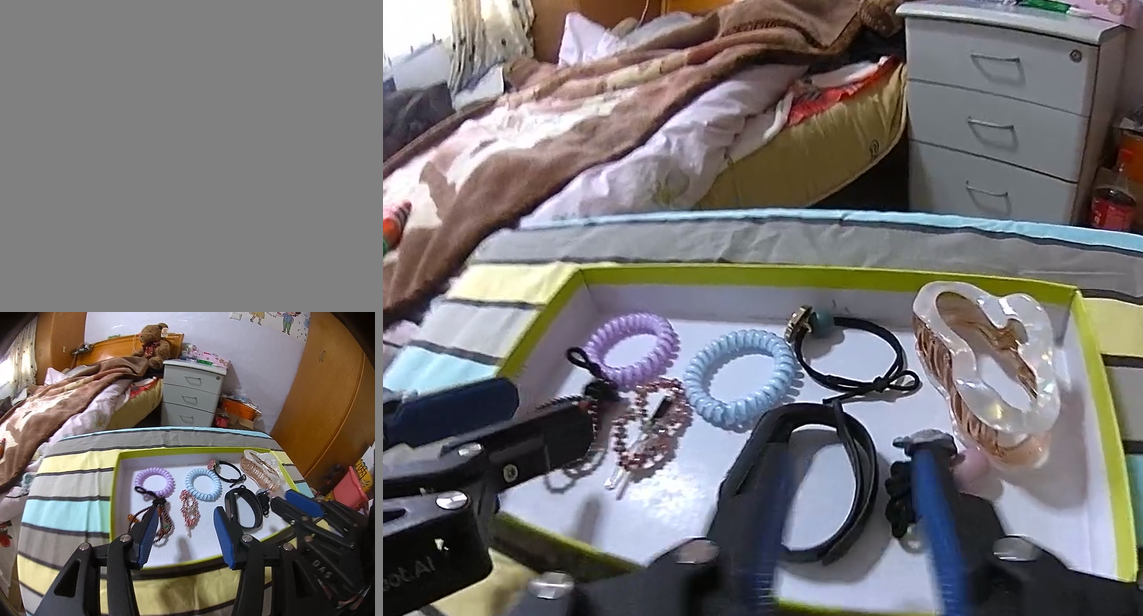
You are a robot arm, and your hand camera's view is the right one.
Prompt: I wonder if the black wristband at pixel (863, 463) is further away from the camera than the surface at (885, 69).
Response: no

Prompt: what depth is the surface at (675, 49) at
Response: 1176 mm

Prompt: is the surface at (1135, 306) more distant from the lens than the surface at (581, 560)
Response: yes

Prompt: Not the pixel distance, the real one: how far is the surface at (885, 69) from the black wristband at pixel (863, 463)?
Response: 973 mm

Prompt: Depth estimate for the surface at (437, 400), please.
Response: 148 mm

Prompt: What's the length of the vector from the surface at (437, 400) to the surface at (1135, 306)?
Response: 337 mm

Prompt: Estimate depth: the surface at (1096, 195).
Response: 816 mm

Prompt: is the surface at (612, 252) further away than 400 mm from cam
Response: no

